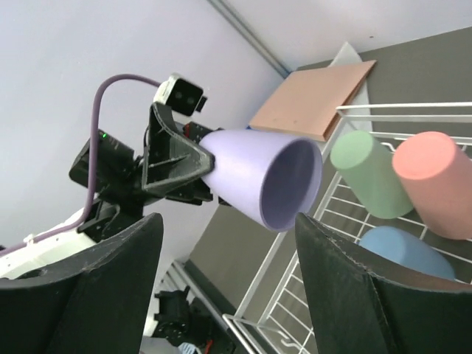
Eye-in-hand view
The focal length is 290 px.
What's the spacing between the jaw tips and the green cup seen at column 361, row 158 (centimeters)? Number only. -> 26.5
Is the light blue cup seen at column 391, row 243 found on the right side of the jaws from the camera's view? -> Yep.
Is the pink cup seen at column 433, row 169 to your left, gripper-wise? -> Nope.
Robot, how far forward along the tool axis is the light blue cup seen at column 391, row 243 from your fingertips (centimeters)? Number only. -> 6.2
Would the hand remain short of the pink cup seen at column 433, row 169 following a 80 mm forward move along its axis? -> Yep.
